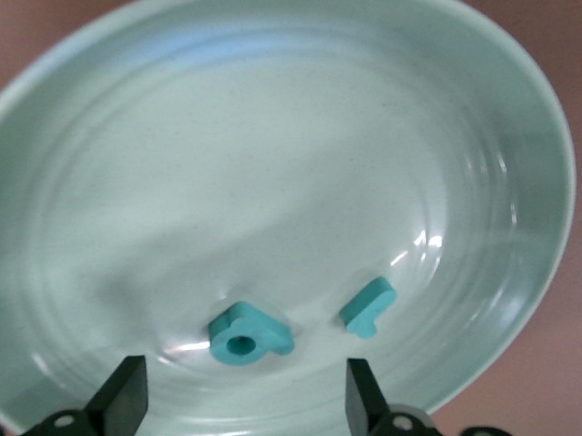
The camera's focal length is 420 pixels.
**Question:** I'd like the distance from the camera to the green plate near [254, 156].
**Answer:** approx. 127 millimetres

